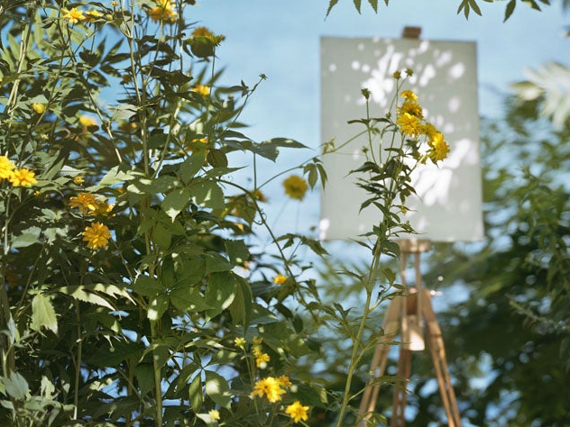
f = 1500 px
Work out how far the easel at pixel (418, 338) is from the spot at pixel (384, 55).
1: 0.76 m
2: 0.52 m
3: 0.36 m
1

How far away does the spot at pixel (384, 55) sit from the point where this was shot?
1: 7.10 m
2: 3.80 m
3: 24.73 m
4: 13.25 m
2

From where this photo was taken, how far away is the blank white canvas?
1: 12.58 m
2: 3.82 m
3: 6.94 m
2

Camera distance of the easel at pixel (418, 338)?
1: 3.49 m
2: 6.91 m
1

Between the spot at pixel (177, 280) and the spot at pixel (462, 217), which is further from where the shot was taken?
1: the spot at pixel (177, 280)
2: the spot at pixel (462, 217)
2

Could you estimate how far the spot at pixel (196, 331) is from the camera?
1: 4.26 m
2: 2.94 m
3: 2.02 m
2

